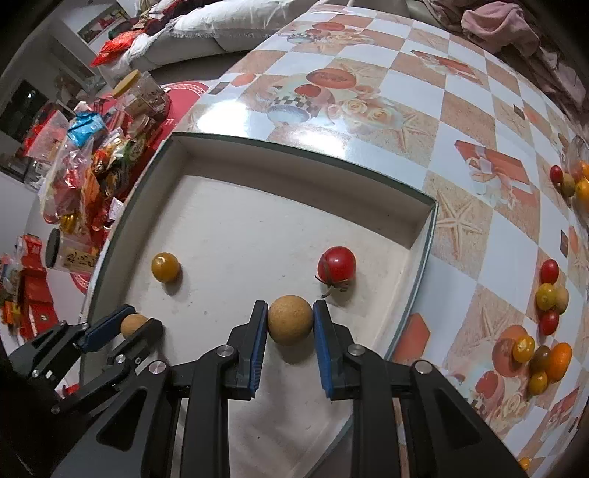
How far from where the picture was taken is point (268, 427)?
120mm

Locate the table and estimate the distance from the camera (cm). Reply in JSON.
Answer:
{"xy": [459, 121], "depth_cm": 14.3}

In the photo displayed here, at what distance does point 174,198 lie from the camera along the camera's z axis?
0.596ft

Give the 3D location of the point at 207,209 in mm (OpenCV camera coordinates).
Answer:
(-65, -33, 170)

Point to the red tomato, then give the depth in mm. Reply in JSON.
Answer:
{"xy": [337, 264], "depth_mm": 120}

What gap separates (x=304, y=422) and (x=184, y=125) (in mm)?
302

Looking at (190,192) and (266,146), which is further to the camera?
(190,192)

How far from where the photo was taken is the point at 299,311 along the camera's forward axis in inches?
4.34

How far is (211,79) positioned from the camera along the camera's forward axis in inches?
41.93

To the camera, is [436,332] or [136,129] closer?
[436,332]

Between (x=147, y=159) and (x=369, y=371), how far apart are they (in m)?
0.576

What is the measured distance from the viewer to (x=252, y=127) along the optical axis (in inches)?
7.29

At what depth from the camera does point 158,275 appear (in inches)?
5.79

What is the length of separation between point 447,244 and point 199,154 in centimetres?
21.3

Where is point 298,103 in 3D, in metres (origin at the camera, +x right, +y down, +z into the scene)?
(0.009, -0.139, 0.181)

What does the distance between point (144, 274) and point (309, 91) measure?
23.1cm

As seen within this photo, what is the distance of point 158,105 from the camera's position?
497 mm

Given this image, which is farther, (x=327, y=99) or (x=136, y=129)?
(x=136, y=129)

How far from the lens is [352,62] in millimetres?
185
